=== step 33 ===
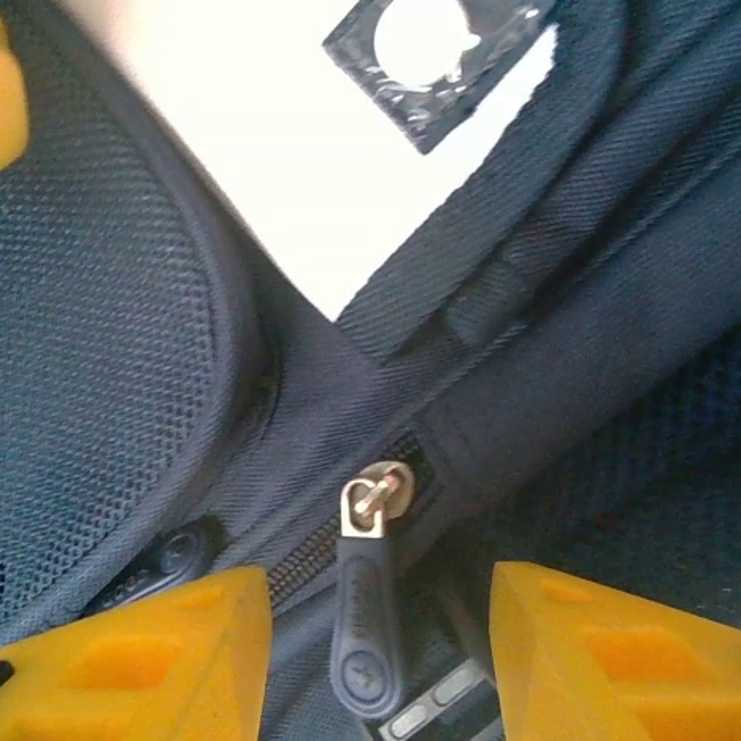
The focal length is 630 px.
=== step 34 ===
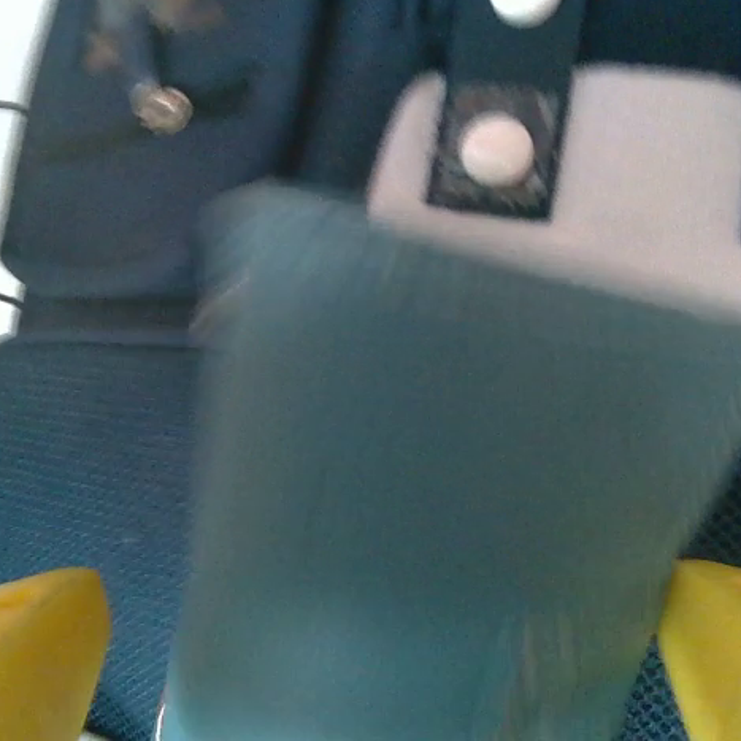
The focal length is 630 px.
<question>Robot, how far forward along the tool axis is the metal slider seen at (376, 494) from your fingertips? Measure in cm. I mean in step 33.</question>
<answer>1.4</answer>
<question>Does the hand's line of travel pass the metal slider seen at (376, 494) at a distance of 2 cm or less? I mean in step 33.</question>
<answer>Yes.</answer>
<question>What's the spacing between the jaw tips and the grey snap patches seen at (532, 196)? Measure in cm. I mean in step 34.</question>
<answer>7.9</answer>
